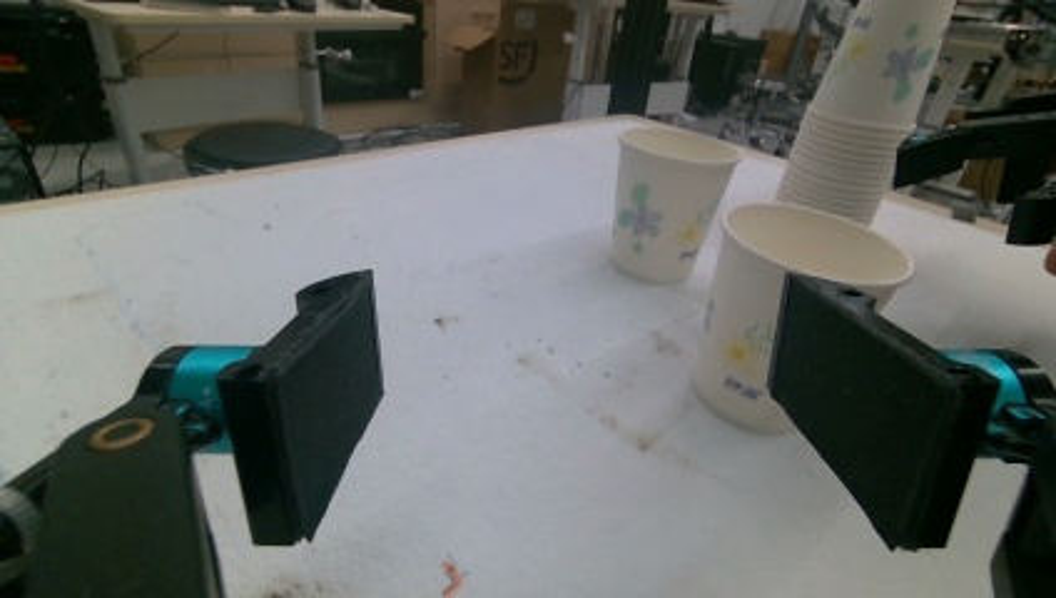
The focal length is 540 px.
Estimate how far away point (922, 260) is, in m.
0.417
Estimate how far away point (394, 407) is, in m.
0.224
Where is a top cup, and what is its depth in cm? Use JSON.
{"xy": [875, 83], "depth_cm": 35.5}
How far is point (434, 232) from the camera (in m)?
0.368
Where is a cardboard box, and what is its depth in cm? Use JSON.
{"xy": [511, 43], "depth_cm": 249.0}
